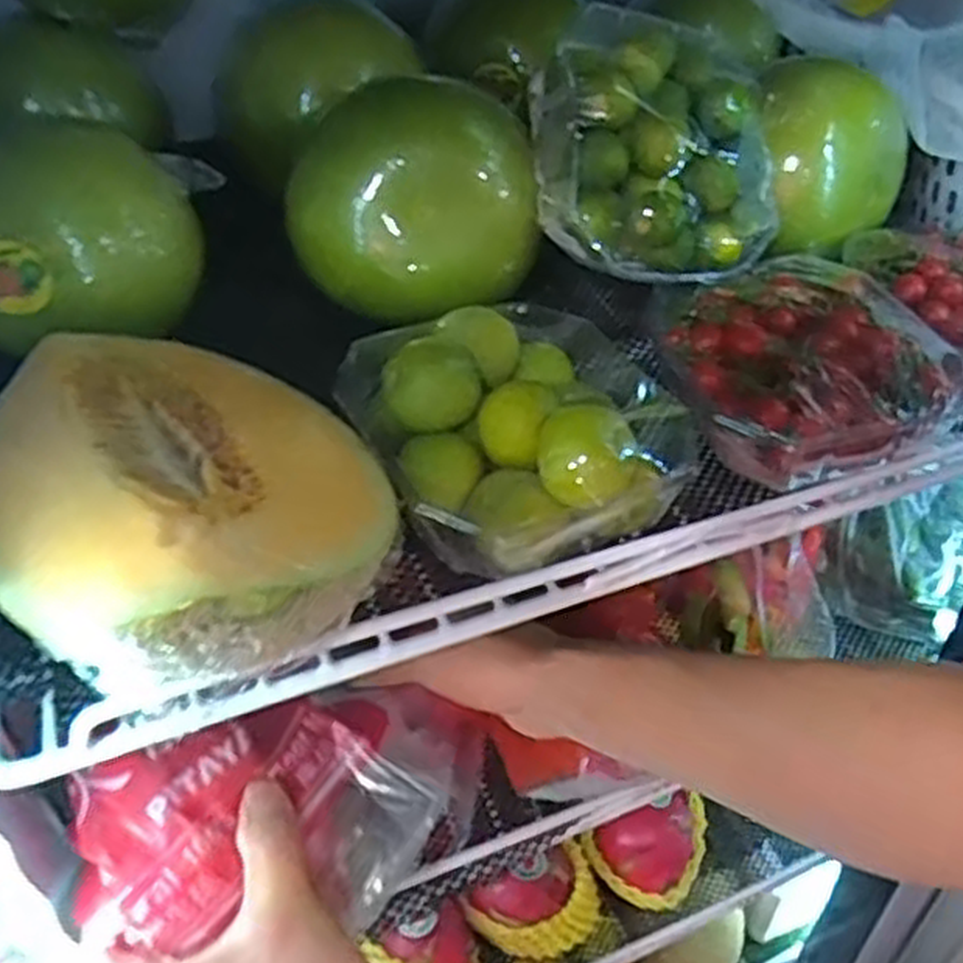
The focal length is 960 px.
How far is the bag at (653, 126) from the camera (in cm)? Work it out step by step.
Edge pixels: (641, 12), (641, 283)
Actual size ≈ 15.1 cm
Size in pixels = 283 - 12 = 271 px
Distance from the camera = focal length * actual size / size in pixels = 960 * 15.1 / 271 = 53.5 cm
